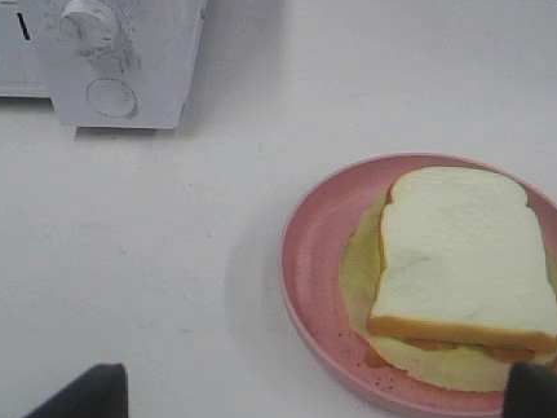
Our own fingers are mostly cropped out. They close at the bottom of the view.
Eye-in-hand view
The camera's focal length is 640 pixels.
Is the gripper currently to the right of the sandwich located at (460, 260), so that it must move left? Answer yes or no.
No.
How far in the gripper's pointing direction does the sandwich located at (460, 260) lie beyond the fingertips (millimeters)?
259 mm in the pointing direction.
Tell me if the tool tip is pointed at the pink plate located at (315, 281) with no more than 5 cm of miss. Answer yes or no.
No.
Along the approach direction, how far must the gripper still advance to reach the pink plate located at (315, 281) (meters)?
0.295 m more.
